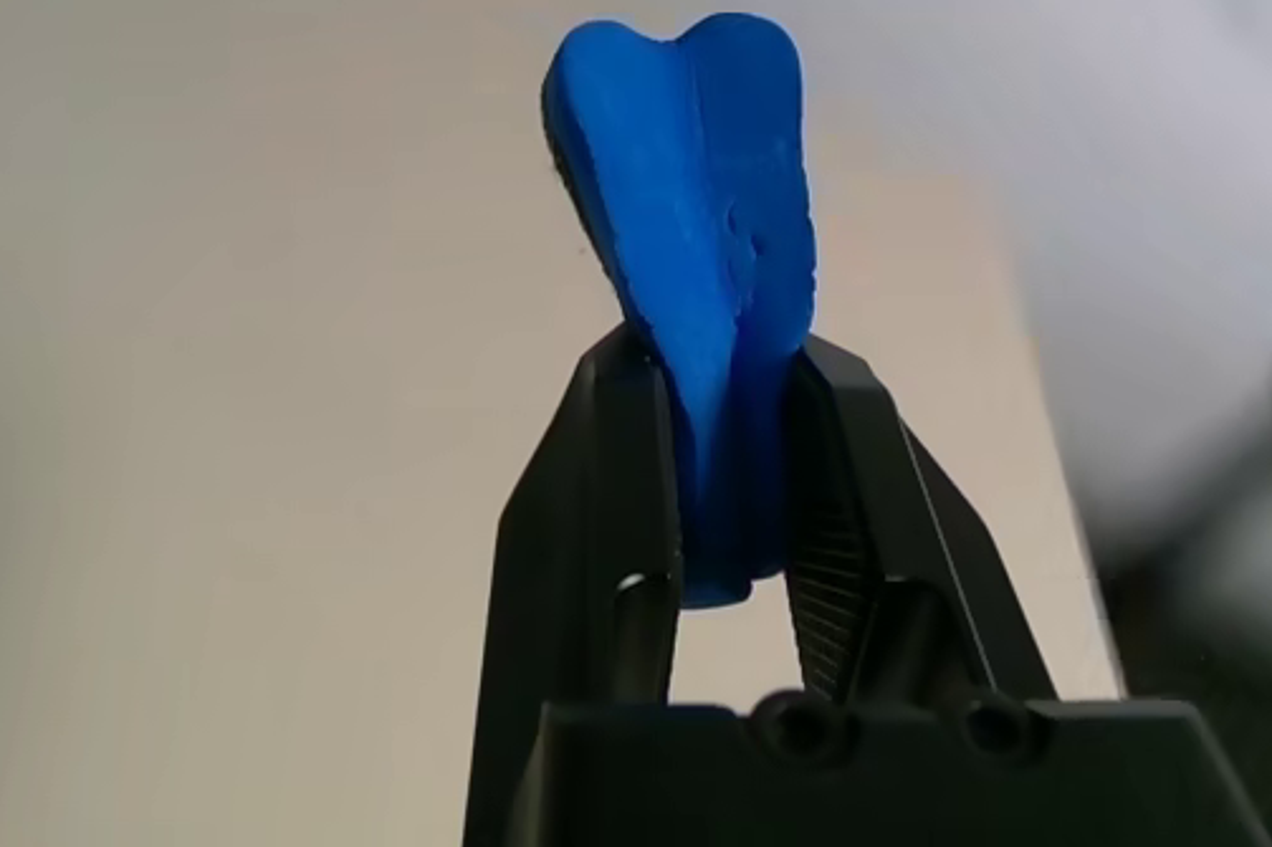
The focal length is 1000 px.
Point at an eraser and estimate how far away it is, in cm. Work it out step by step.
Position in the image: (696, 231)
Edges: (669, 41), (708, 606)
Size in the image = √((708 − 669)² + (606 − 41)²) = 566 px
Physical size ≈ 7.0 cm
Distance from the camera = focal length × physical size / size in the image = 1000 × 7.0 / 566 = 12.4 cm
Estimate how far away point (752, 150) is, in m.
0.13
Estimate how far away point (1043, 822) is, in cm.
6.0
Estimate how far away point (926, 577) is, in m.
0.09
